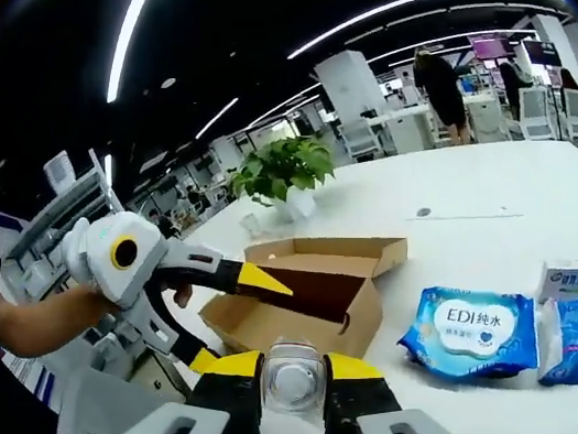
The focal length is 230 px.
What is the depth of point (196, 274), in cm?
19.2
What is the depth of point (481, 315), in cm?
20.5
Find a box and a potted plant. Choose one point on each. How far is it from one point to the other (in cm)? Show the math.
Box: at (306, 286), depth ≈ 39.1 cm
Potted plant: at (283, 172), depth ≈ 72.9 cm
Difference across the image ≈ 31.1 cm
Depth difference = 72.9 - 39.1 = 33.8 cm
Total distance = √(difference across the image² + depth difference²) = √(31.1² + 33.8²) = 45.9 cm
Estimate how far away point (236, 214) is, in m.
1.459
